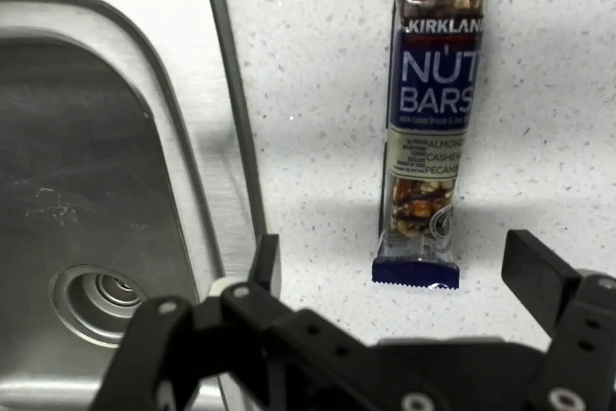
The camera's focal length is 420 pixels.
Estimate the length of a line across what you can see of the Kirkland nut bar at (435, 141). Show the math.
Physical size: about 3.3 cm
Opposite edges: (387, 137), (463, 144)
Size in pixels = sqrt((463 - 387)^2 + (144 - 137)^2) = 76 px
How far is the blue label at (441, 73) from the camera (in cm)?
16.5
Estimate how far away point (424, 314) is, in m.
0.252
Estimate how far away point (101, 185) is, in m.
0.378
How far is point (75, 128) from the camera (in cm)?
35.2
